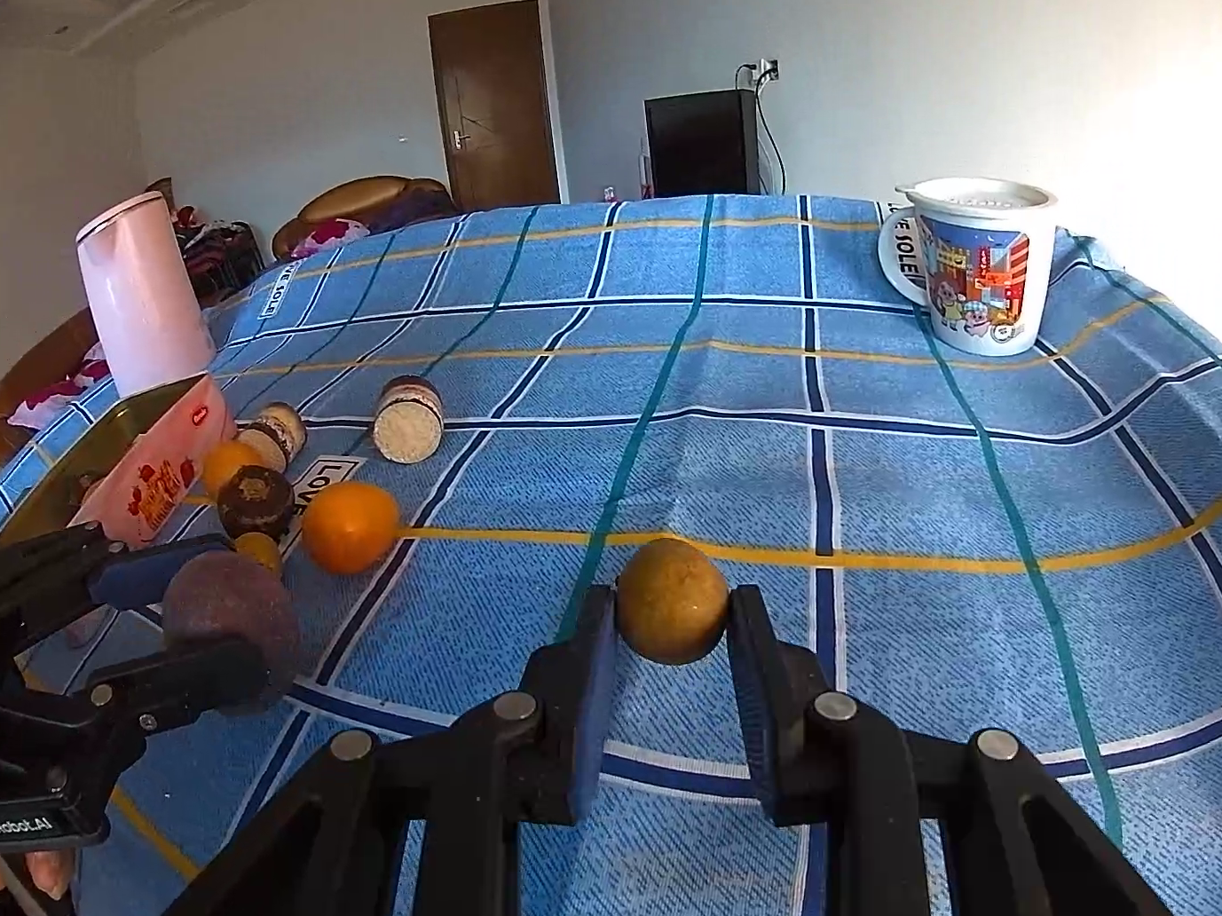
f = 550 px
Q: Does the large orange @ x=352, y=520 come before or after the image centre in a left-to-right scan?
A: before
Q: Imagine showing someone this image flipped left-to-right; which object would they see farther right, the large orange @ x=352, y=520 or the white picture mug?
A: the large orange
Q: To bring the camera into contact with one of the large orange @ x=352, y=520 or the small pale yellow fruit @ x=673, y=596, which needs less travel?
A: the small pale yellow fruit
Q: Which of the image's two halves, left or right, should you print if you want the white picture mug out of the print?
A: left
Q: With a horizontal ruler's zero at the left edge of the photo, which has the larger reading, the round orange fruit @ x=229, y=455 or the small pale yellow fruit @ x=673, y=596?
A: the small pale yellow fruit
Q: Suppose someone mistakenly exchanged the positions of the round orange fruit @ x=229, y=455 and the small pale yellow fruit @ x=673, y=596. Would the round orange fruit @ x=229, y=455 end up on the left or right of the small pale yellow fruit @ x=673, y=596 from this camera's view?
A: right
